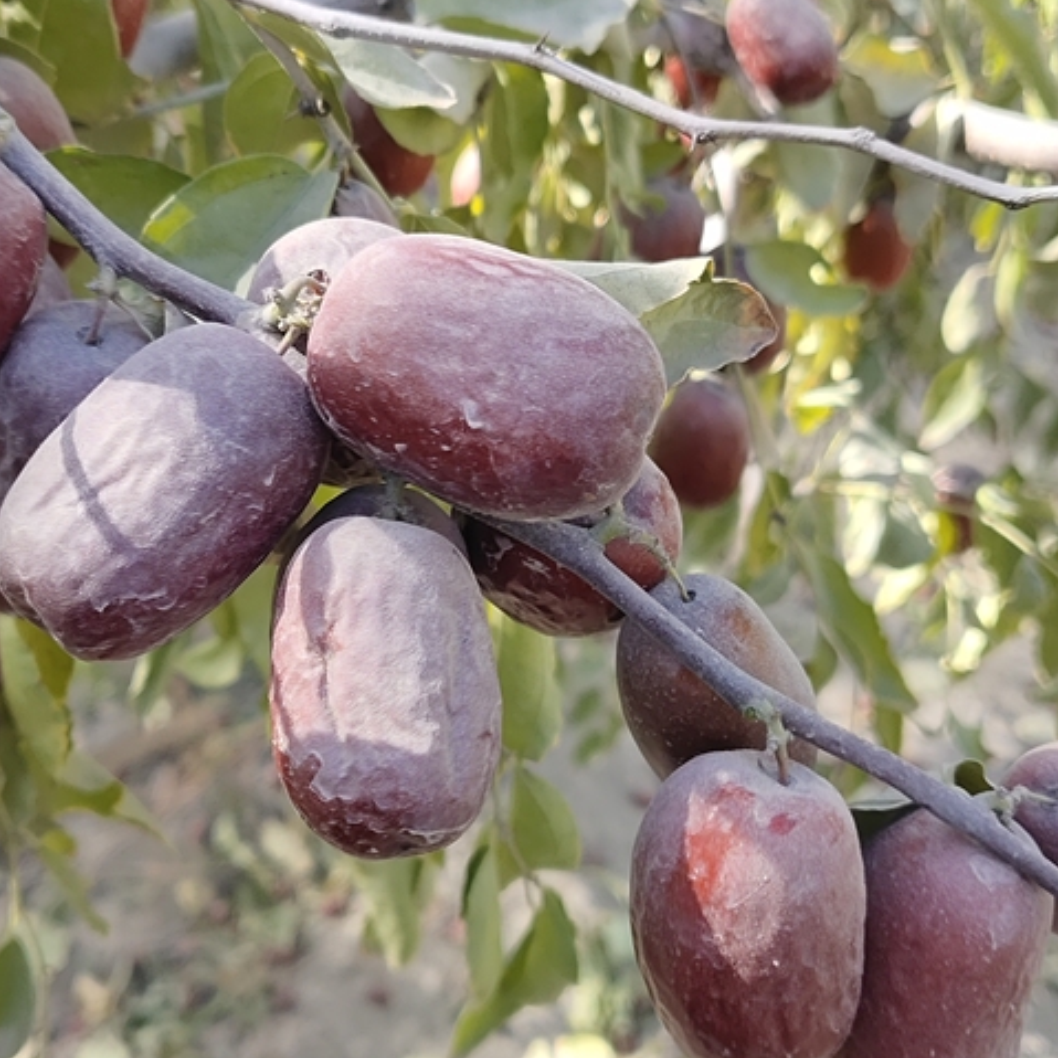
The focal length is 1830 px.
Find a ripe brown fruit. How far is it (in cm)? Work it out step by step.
Location: (484, 376)
Endpoints: (321, 310), (643, 438)
Size in the image = sqrt((643 - 321)^2 + (438 - 310)^2) = 347 px
True size: about 3.9 cm
Depth = focal length * true size / size in the image = 1830 * 3.9 / 347 = 20.6 cm
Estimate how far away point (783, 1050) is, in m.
0.210
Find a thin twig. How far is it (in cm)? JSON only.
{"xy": [47, 177], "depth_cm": 23.4}
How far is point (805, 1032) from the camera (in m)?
0.209
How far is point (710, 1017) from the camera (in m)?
0.211
